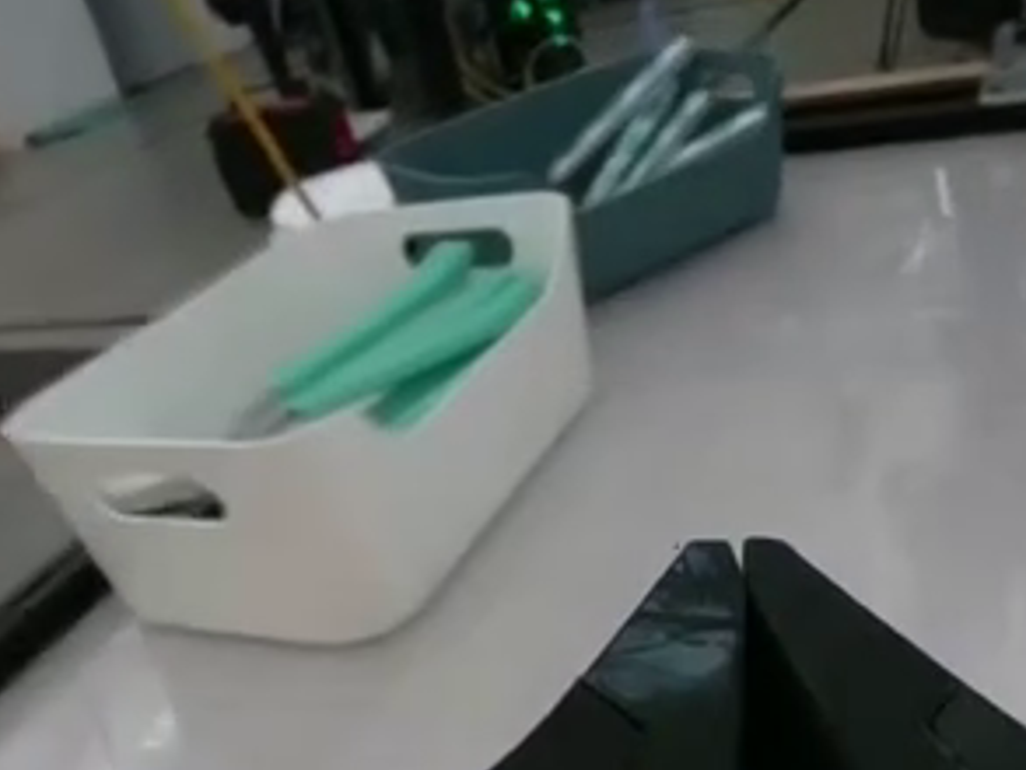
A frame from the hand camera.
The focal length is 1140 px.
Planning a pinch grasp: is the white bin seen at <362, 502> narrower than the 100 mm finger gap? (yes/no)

no

